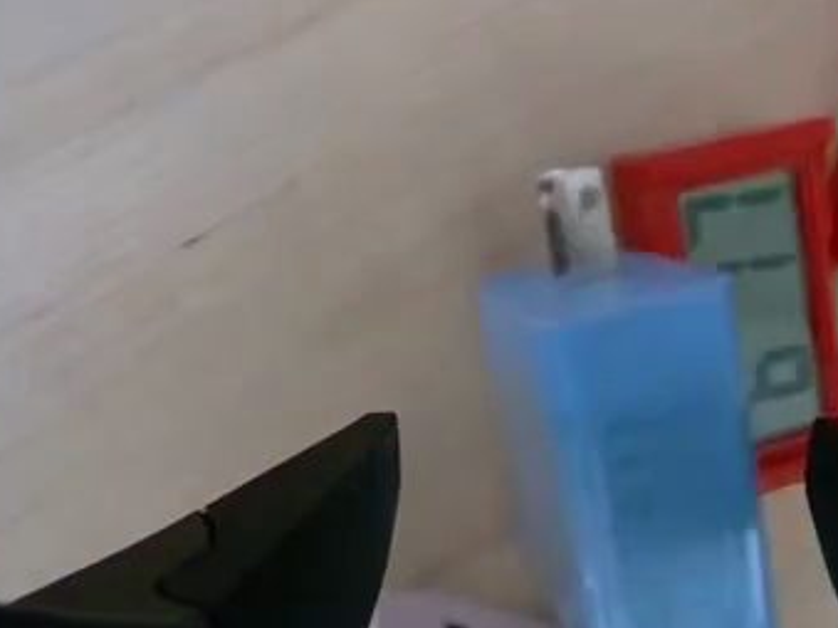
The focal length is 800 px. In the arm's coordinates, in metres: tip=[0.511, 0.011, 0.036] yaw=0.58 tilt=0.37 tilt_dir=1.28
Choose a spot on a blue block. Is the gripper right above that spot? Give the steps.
Blue block: pixel (609, 342)
Spot straight below the gripper: (600, 450)
Offset right in the image ≈ -0.003 m
Offset up in the image ≈ 0.016 m
Image right, in the arm's axes = (cos(yaw), sin(yaw)) = (cos(0.58), sin(0.58)) = (0.836, 0.548)
Image up, in the arm's axes = (-sin(yaw), cos(yaw)) = (-0.548, 0.836)
Move = offset right × image right + offset up × image up = -0.003 × (0.836, 0.548) + 0.016 × (-0.548, 0.836) = (-0.011, 0.012) m
New position = tip + move = (0.511, 0.011) + (-0.011, 0.012) = (0.500, 0.023) m
Length of the move = √((-0.011)² + 0.012²) = 0.016 m
Lined up (within 0.02 m)? 0.016 < 0.02, so yes
